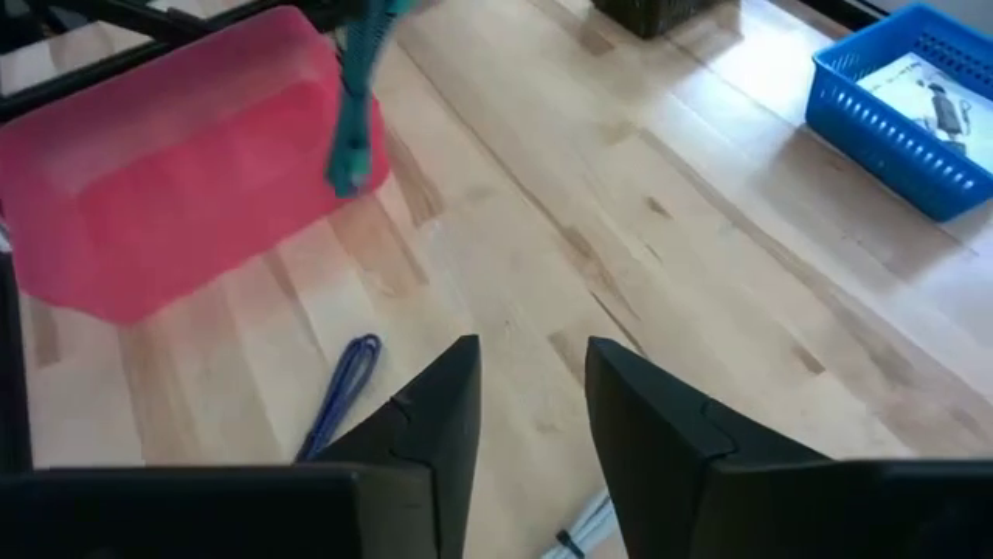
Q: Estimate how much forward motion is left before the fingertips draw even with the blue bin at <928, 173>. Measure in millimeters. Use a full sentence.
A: Depth-wise, along the approach, the blue bin at <928, 173> lies in front of the fingers by 242 mm.
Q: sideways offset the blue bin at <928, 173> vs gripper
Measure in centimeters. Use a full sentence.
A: To be in line with the blue bin at <928, 173>, the fingertips should slide 28.0 cm right.
